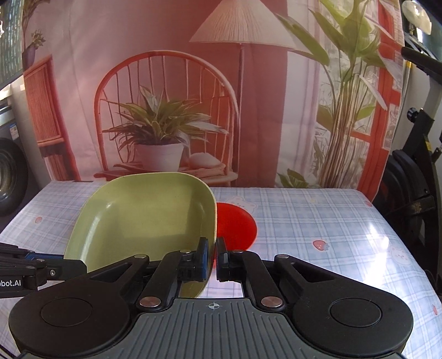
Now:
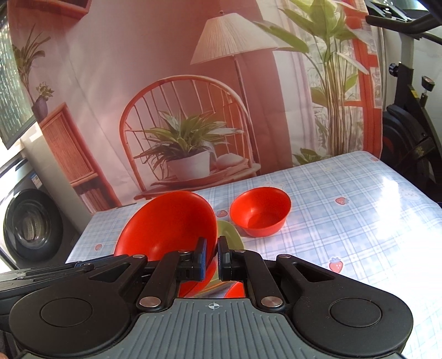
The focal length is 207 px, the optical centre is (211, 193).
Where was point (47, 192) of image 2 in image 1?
[21, 145]
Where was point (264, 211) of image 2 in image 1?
[223, 233]
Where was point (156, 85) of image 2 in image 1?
[145, 56]
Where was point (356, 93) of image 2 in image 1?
[367, 126]
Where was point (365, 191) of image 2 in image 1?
[351, 240]
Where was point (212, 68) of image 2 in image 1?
[212, 52]
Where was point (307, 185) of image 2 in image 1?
[283, 214]
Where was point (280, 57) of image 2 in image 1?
[294, 61]
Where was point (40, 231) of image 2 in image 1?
[4, 185]
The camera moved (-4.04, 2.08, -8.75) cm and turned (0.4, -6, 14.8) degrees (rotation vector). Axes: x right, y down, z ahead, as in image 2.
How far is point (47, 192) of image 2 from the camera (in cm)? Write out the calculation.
In image 1: (21, 145)
Lens distortion: too large to triangulate
Depth by eye ≈ 116.6 cm
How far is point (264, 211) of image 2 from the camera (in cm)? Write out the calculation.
In image 1: (223, 233)
Lens distortion: small
Without the rotation = (223, 233) rotated by (-0.4, 6, -14.8) degrees = (255, 228)
Parallax in y = 228 − 211 = 17 px
Pixels from centre = 228 − 193 = 35 px
Depth = (focal length × move down − pixels from centre × move ahead) / parallax = (207 × 2.08 − 35 × (-8.75)) / 17 = (430.56 − (-306.25)) / 17 = 736.81 / 17 = 43.3 cm
